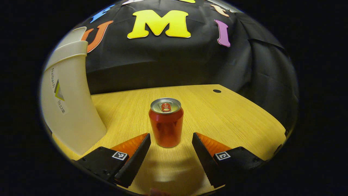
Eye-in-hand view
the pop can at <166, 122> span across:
5 cm
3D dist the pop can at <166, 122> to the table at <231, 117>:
24 cm
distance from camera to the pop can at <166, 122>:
12 cm
